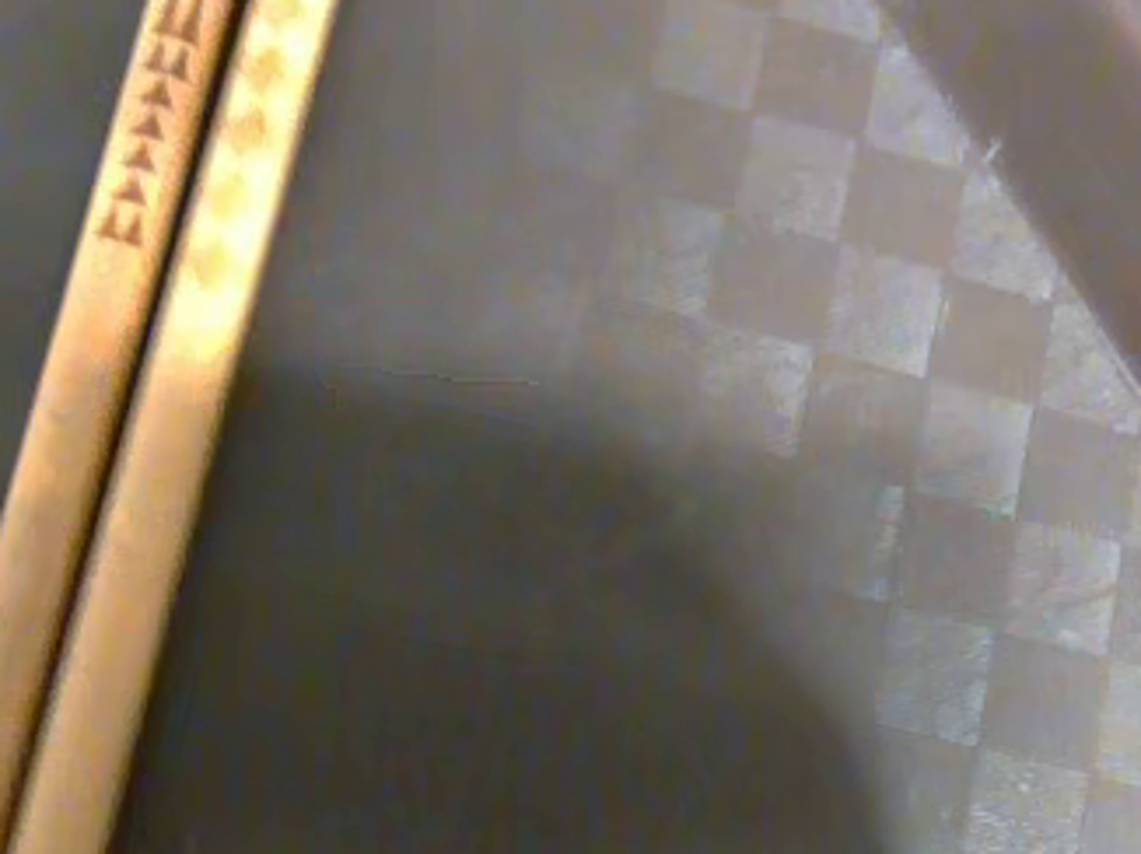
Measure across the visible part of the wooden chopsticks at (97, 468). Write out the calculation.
Real size ~ 1.8 cm
Endpoints: (21, 448), (197, 495)
Apparent size = sqrt((197 - 21)**2 + (495 - 448)**2) = 182 px
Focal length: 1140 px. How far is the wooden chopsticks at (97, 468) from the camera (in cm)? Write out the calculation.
Distance from the camera = focal length * real size / apparent size = 1140 * 1.8 / 182 = 11.3 cm
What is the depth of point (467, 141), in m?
0.122
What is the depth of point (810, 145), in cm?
12.6
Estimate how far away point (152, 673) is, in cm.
11.0
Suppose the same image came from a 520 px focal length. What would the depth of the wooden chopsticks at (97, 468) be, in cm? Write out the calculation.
Distance from the camera = focal length * real size / apparent size = 520 * 1.8 / 182 = 5.1 cm
